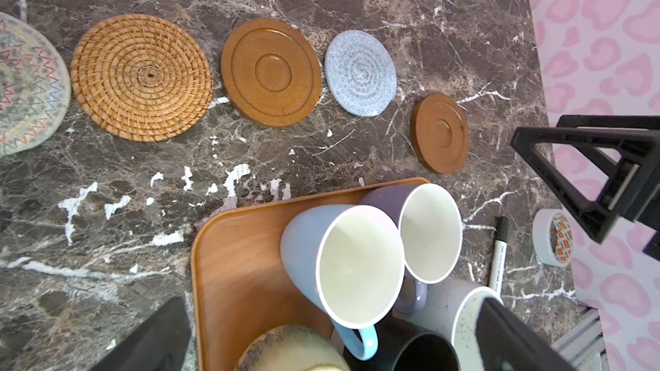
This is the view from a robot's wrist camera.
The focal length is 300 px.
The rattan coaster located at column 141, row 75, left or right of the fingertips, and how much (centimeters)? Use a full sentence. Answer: For the fingers to line up with the rattan coaster located at column 141, row 75, the hand should shift 16.0 cm to the left.
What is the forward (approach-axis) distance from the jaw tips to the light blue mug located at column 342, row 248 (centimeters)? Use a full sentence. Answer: The forward offset of the light blue mug located at column 342, row 248 from the gripper's fingertips along the approach axis is 15.5 cm.
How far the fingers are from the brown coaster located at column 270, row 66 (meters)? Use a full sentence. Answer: The brown coaster located at column 270, row 66 lies roughly 0.267 m from the fingertips.
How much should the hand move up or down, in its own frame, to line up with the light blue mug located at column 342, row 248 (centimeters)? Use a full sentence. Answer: In gripper coordinates, the vertical correction needed to align with the light blue mug located at column 342, row 248 is 12.7 cm down.
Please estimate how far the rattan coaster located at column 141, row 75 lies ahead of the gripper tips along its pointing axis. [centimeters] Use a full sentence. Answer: The approach-axis offset between the TCP and the rattan coaster located at column 141, row 75 is 20.0 cm.
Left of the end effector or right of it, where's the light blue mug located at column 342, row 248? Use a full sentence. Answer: With the gripper as reference, the light blue mug located at column 342, row 248 sits to the right.
